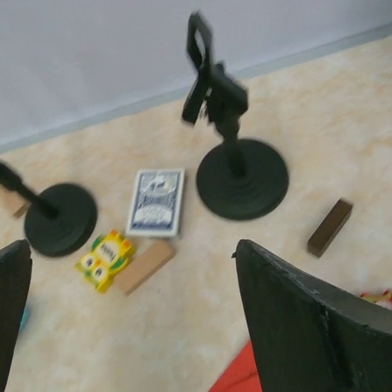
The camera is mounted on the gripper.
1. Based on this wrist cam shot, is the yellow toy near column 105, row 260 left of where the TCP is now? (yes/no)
yes
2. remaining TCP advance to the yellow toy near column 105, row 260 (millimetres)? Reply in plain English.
Depth-wise, along the approach, the yellow toy near column 105, row 260 lies in front of the fingers by 154 mm.
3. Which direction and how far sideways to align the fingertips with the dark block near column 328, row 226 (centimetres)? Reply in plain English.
I need to move sideways to line up with the dark block near column 328, row 226, and the move is 19 cm right.
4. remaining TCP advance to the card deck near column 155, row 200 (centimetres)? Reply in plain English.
In the pointing direction, the distance still to close between the jaws and the card deck near column 155, row 200 is 22 cm.
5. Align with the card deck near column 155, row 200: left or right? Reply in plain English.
To center on the card deck near column 155, row 200, the arm must translate right.
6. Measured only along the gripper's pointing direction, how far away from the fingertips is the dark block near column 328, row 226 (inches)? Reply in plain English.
Projected onto the approach axis, the distance from the fingertips to the dark block near column 328, row 226 comes to 5 in.
